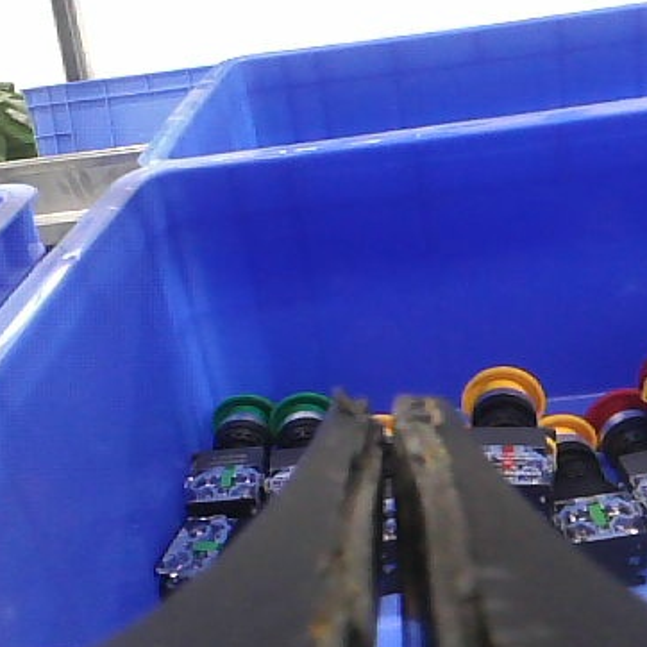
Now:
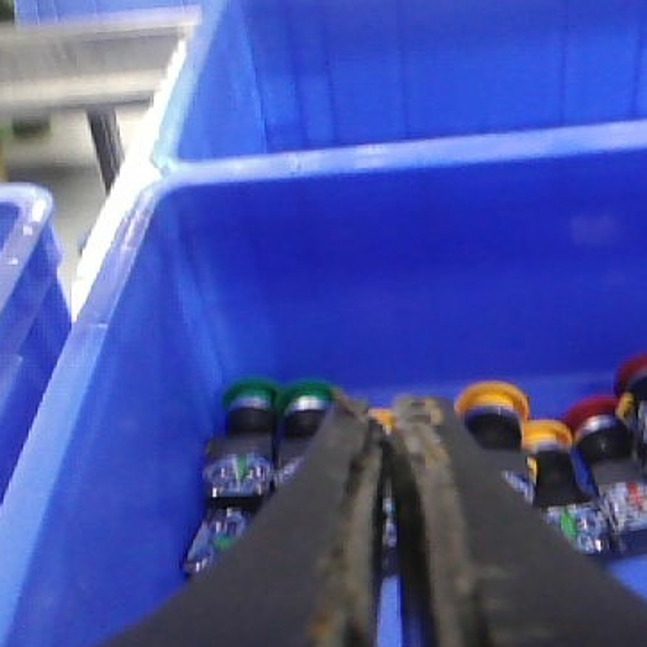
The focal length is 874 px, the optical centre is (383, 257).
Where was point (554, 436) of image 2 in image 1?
[576, 432]
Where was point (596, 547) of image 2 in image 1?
[631, 533]
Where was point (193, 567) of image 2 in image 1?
[168, 573]
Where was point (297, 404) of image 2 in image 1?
[293, 418]
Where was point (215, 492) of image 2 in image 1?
[198, 500]
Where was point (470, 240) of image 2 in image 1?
[472, 226]
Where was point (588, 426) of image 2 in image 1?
[613, 421]
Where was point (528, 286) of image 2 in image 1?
[537, 280]
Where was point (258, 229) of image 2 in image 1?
[249, 220]
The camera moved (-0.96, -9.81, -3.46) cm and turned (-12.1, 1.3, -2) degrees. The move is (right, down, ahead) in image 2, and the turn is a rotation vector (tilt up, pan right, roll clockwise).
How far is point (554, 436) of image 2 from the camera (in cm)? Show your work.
Same point in image 1: (576, 432)
Lens distortion: small
Corrected for the turn = (576, 432) rotated by (12.1, -1.3, 2) degrees = (549, 251)
Disparity in y = 251 - 436 = -185 px
Pixels from centre = 251 - 257 = -6 px
Depth = (focal length × move down - pixels from centre × move ahead) / disparity = (874 × (-9.81) - (-6) × (-3.46)) / (-185) = (-8573.94 - 20.76) / (-185) = -8594.7 / (-185) = 46.5 cm
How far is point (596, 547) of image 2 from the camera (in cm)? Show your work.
Same point in image 1: (631, 533)
Lens distortion: small
Corrected for the turn = (631, 533) rotated by (12.1, -1.3, 2) degrees = (593, 347)
Disparity in y = 347 - 547 = -200 px
Pixels from centre = 347 - 257 = 90 px
Depth = (focal length × move down - pixels from centre × move ahead) / disparity = (874 × (-9.81) - 90 × (-3.46)) / (-200) = (-8573.94 - (-311.4)) / (-200) = -8262.54 / (-200) = 41.3 cm
